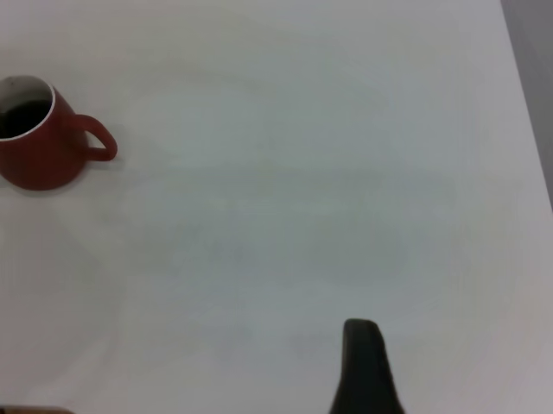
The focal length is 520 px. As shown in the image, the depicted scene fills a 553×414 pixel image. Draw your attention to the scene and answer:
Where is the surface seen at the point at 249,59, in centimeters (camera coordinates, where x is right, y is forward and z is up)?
(-2.7, 63.7, 18.4)

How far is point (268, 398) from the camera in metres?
0.45

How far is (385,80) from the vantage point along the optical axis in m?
0.62

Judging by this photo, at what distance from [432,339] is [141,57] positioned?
458mm

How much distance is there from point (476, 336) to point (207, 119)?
13.99 inches

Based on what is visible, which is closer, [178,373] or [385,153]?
[178,373]

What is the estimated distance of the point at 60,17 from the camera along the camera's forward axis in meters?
0.68

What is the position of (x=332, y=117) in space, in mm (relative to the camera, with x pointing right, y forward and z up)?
(68, 594, 106)

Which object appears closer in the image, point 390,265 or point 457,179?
point 390,265

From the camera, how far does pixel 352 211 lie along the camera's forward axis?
53.5 centimetres

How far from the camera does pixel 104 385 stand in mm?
455

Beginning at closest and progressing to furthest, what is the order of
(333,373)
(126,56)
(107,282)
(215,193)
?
(333,373)
(107,282)
(215,193)
(126,56)

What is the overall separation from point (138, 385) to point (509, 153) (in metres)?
0.44

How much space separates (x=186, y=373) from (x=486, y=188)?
35.1 cm

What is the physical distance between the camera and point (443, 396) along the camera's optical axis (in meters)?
0.45

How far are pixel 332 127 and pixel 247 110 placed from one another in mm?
98

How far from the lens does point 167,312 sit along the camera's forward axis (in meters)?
0.48

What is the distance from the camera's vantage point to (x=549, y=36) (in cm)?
73.6

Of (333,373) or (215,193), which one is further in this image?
(215,193)

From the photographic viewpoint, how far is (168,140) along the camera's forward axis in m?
0.58

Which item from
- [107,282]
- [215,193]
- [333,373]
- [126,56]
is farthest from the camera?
[126,56]

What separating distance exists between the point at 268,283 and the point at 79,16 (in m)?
0.44

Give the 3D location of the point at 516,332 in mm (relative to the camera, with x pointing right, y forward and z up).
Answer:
(218, 473, -108)
